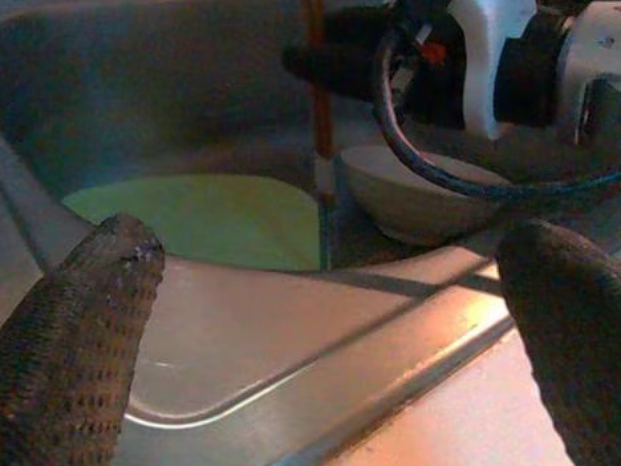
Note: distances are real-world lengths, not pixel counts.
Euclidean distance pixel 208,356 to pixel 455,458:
6 centimeters
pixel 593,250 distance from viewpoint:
9 centimeters
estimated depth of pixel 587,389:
8 centimeters
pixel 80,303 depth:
7 centimeters
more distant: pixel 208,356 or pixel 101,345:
Pixel 208,356
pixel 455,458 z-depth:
13 centimeters
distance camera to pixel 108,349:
7 centimeters
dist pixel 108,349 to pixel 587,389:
7 centimeters
